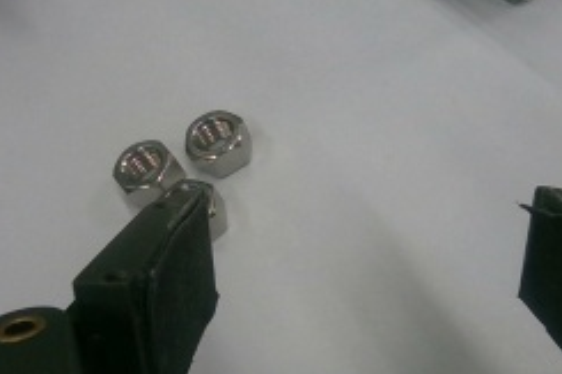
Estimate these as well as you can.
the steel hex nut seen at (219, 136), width In reality, the steel hex nut seen at (219, 136) is 2.2 centimeters wide.
